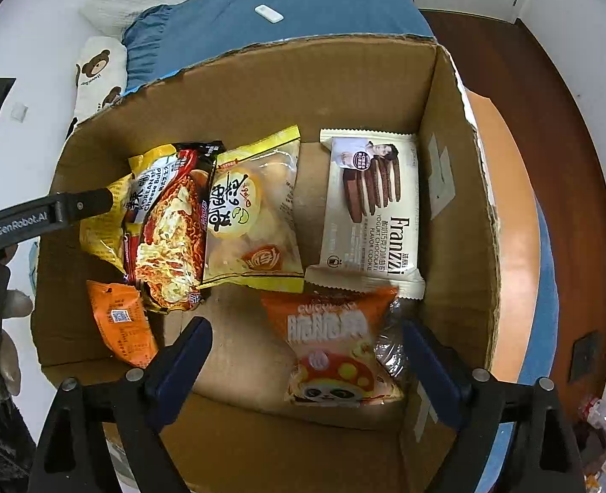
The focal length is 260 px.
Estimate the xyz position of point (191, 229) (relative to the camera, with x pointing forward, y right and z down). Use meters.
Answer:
(0.195, -0.089, -0.014)

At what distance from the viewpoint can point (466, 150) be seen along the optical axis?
0.302ft

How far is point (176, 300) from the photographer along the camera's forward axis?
191mm

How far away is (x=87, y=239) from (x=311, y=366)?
0.216 m

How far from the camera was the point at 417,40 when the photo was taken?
0.095 m

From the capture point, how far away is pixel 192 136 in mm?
206

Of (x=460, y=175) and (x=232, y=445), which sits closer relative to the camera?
(x=460, y=175)

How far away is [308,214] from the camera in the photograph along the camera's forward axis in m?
0.198

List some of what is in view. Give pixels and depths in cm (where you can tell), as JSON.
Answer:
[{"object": "orange panda bag", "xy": [334, 346], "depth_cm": 13.5}, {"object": "open brown cardboard box", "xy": [457, 100], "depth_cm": 9.1}, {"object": "yellow-edged clear bun bag", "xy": [252, 214]}]

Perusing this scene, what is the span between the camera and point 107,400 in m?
0.052

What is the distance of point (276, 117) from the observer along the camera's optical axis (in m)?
0.177

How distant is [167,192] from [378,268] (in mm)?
175

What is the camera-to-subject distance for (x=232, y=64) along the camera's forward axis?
0.125 meters

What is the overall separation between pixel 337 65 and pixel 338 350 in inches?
6.32

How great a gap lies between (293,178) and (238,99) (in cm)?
7.2

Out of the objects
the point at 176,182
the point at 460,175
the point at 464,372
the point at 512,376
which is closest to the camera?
the point at 464,372

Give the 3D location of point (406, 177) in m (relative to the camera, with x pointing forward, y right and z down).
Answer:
(0.156, 0.067, -0.045)
